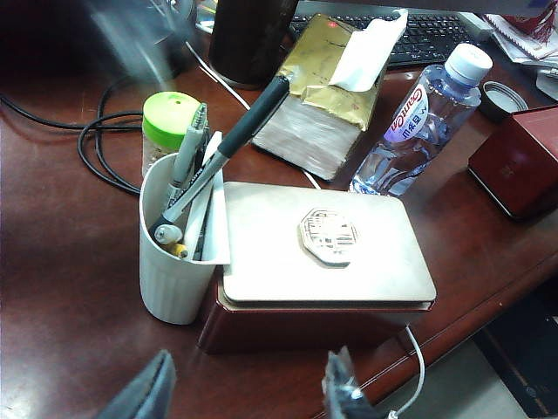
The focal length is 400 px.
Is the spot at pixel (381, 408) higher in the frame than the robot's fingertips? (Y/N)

N.

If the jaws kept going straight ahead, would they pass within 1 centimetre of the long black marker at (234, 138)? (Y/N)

N.

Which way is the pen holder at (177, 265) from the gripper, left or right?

Left.

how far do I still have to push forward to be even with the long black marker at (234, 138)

16.6 centimetres.

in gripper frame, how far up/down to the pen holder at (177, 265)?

Down by 6.6 centimetres.

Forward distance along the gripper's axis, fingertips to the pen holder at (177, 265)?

11.5 centimetres.

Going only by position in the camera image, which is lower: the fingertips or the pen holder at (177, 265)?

The fingertips.

